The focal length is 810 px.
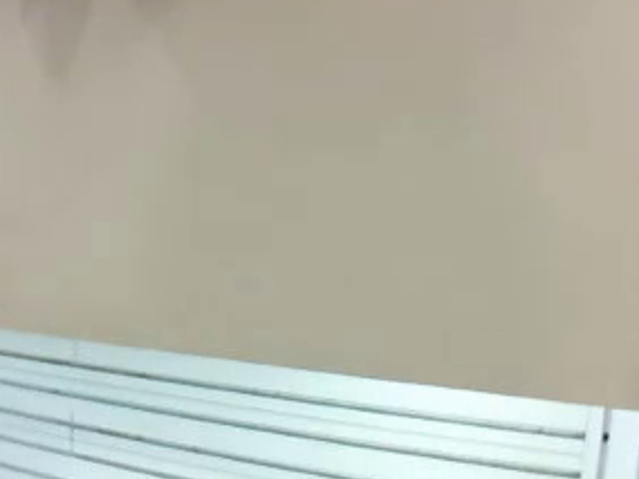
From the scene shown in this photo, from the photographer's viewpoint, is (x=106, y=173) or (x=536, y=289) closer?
(x=536, y=289)

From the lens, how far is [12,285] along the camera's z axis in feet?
2.000

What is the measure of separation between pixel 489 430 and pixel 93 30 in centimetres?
42.5

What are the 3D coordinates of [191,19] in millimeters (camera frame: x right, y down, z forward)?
(-87, -154, 548)

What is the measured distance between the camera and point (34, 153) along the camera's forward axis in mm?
602

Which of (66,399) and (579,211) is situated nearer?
(579,211)

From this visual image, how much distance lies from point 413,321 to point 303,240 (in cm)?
8.7

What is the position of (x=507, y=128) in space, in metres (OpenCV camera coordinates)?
(0.110, -0.065, 0.465)

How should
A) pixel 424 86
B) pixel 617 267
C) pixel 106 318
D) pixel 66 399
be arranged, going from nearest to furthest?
1. pixel 617 267
2. pixel 424 86
3. pixel 106 318
4. pixel 66 399

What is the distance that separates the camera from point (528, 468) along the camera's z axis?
0.588 metres

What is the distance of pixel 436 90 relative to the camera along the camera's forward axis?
0.482 m

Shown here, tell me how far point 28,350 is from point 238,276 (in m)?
0.355

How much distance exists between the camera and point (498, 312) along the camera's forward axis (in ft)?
1.530

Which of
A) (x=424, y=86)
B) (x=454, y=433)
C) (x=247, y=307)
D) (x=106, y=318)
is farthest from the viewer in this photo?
(x=454, y=433)

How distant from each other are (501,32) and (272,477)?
41.1 cm

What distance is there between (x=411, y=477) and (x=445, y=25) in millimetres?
348

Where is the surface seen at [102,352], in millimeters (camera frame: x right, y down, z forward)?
(-204, 105, 744)

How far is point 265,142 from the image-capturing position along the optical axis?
526 millimetres

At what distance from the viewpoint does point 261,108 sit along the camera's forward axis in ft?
1.728

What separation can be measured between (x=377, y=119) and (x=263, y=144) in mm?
79

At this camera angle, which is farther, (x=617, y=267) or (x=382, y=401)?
(x=382, y=401)

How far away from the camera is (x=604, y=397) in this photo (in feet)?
1.450

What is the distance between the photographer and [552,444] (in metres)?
0.582
